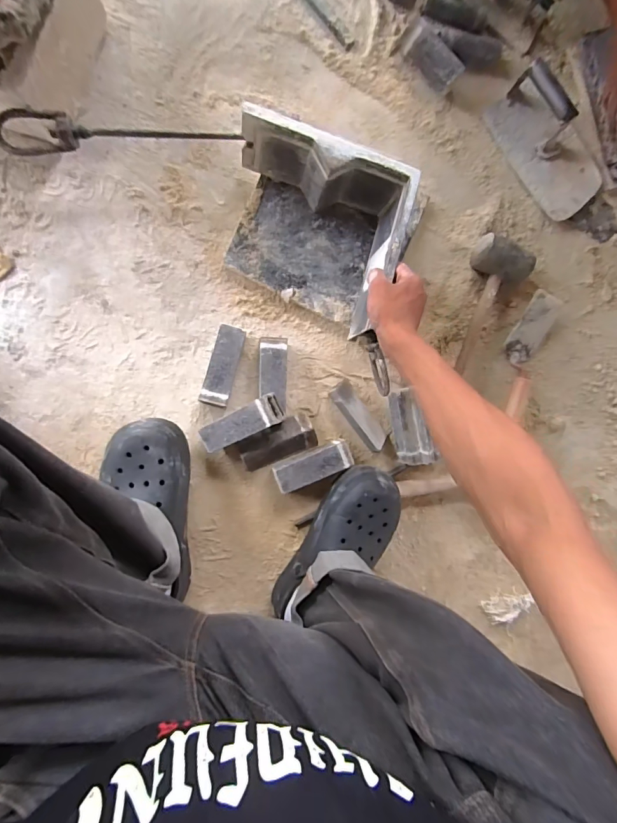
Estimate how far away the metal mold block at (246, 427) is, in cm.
54.4
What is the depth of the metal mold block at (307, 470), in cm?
59.9
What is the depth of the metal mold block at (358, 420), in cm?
61.2
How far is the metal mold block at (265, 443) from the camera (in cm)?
59.6
